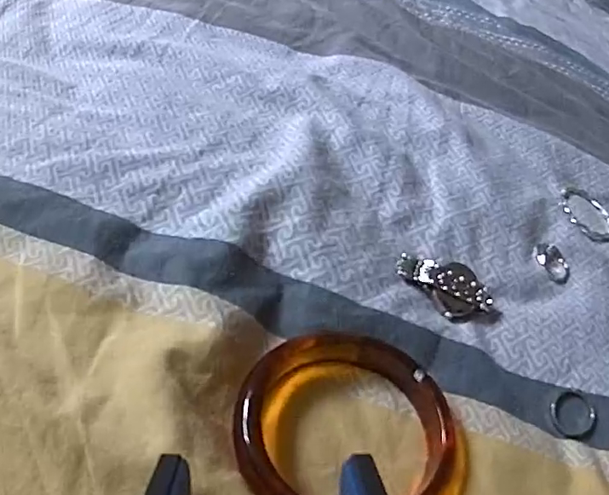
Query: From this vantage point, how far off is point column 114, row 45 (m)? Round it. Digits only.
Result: 0.28
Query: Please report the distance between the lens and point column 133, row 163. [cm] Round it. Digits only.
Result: 22
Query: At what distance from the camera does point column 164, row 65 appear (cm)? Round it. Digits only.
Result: 28
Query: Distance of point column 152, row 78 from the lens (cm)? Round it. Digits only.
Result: 26
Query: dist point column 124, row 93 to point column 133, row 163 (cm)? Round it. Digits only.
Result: 6
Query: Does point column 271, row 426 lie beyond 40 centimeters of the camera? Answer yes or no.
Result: No.
